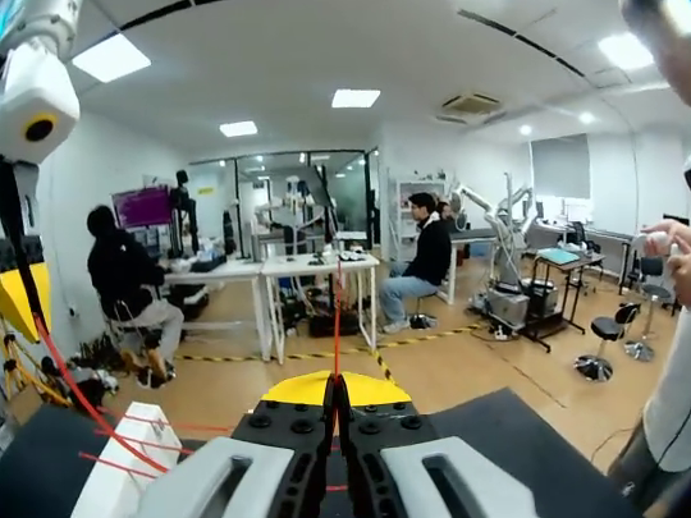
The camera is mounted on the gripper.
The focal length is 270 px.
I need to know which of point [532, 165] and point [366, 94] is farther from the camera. point [532, 165]
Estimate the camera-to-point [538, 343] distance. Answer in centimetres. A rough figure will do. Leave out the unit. 181
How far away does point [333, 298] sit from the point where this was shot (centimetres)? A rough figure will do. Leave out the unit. 255
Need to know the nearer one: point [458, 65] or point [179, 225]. point [458, 65]
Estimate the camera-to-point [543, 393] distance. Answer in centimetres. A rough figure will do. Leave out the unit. 124
